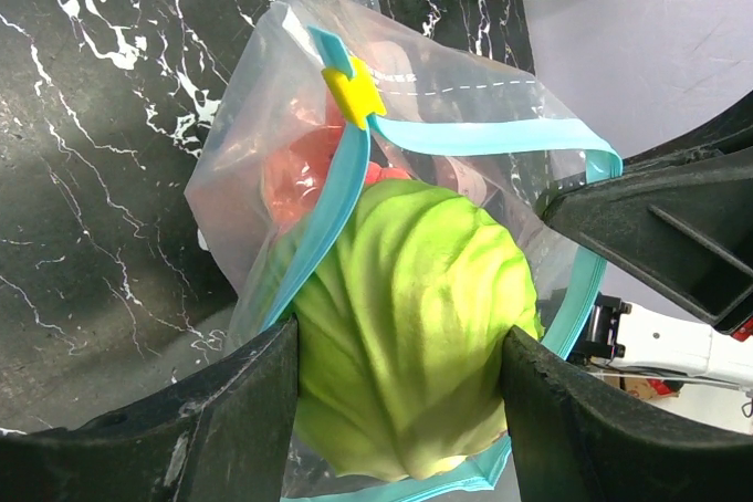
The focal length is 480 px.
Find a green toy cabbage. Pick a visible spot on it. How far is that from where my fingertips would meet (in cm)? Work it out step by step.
Where the fingertips would meet: pixel (399, 330), depth ~ 14.9 cm
Green toy cabbage: pixel (412, 299), depth ~ 12.3 cm
Forward = object depth - fingertip depth = 12.3 - 14.9 = -2.6 cm
Right of the fingertips ~ 0.4 cm
Down from the fingertips ~ -1.1 cm
Straight-line distance = sqrt(forward**2 + right**2 + down**2) = sqrt((-2.6)**2 + 0.4**2 + (-1.1)**2) = 2.9 cm
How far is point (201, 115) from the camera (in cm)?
29.7
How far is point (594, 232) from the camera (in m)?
0.172
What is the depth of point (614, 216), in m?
0.169
